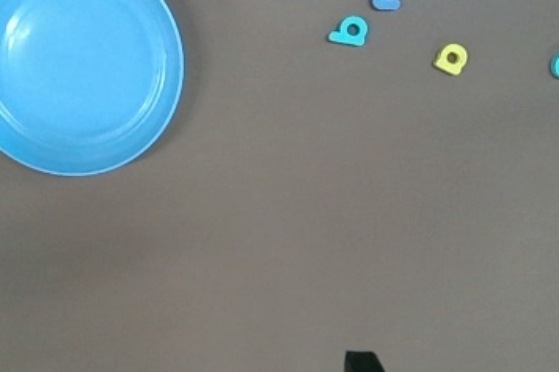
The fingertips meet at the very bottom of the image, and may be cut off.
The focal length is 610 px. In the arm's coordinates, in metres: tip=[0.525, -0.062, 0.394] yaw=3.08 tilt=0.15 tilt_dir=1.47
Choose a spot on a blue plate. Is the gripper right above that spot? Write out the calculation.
Blue plate: pixel (66, 43)
Where the gripper would land: (196, 100)
Error right in the image ≈ -0.113 m
Error up in the image ≈ 0.055 m
Image right, in the arm's axes = (cos(yaw), sin(yaw)) = (cos(3.08), sin(3.08)) = (-0.998, 0.062)
Image up, in the arm's axes = (-sin(yaw), cos(yaw)) = (-0.062, -0.998)
Move = error right × image right + error up × image up = -0.113 × (-0.998, 0.062) + 0.055 × (-0.062, -0.998) = (0.109, -0.062) m
New position = tip + move = (0.525, -0.062) + (0.109, -0.062) = (0.634, -0.124) m
Length of the move = √(0.109² + (-0.062)²) = 0.125 m
Lined up (within 0.02 m)? 0.125 ≥ 0.02, so no
